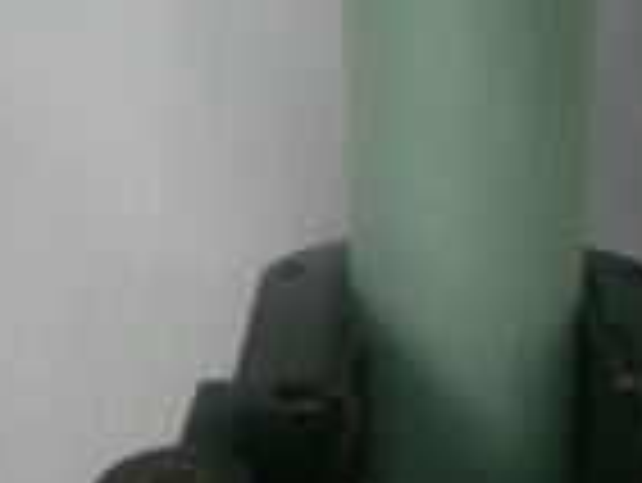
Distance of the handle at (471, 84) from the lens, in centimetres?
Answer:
About 8.3 centimetres from the camera.
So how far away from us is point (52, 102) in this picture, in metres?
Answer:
The depth is 0.147 metres.
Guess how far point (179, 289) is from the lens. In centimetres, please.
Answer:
Approximately 14.3 centimetres.
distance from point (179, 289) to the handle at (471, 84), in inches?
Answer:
About 2.8 inches apart.
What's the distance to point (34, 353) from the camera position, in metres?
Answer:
Maybe 0.146 metres.
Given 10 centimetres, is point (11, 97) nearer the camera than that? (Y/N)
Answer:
N
